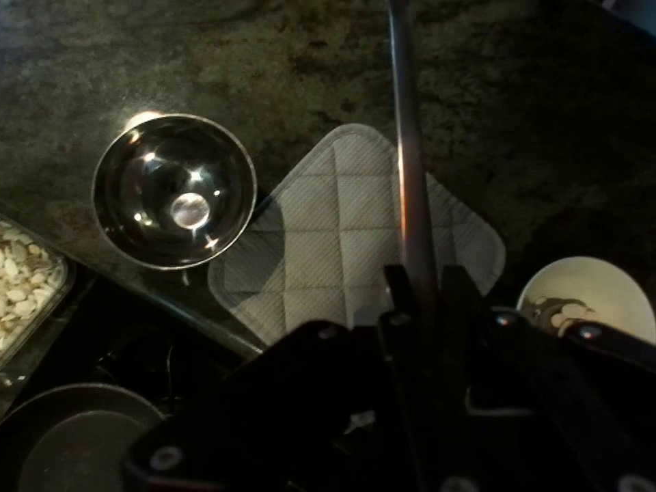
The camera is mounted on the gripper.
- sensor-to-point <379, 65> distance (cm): 48.9
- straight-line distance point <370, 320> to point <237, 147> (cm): 17.8
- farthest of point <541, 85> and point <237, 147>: point <541, 85>
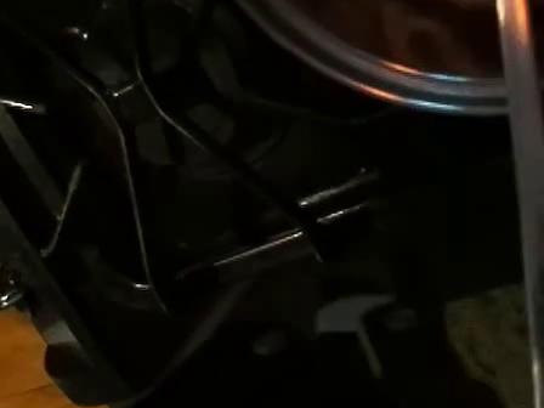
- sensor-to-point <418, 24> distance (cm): 31.3
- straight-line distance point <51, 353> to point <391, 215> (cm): 31.3
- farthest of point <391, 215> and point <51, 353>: point <51, 353>
